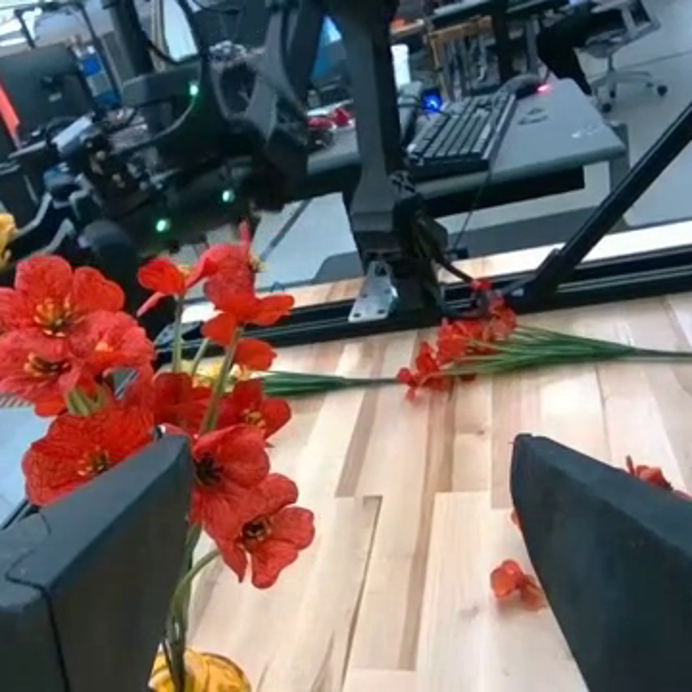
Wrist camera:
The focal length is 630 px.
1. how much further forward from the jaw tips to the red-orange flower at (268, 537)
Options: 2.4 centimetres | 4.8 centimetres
4.8 centimetres
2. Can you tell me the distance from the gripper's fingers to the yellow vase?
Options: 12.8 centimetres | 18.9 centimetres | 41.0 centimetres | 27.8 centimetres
27.8 centimetres
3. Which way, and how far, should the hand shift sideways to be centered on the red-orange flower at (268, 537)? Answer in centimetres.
Left 1.9 centimetres
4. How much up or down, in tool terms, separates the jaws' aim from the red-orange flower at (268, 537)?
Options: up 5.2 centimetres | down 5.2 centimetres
down 5.2 centimetres
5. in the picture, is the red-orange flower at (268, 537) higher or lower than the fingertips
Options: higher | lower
lower
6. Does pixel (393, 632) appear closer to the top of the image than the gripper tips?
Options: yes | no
no
